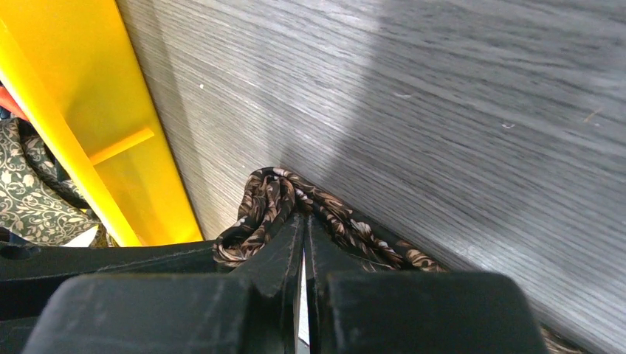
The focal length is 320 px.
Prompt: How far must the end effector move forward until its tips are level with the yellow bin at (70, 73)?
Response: 2.2 inches.

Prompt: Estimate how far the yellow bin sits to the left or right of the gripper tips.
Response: 4.4 inches left.

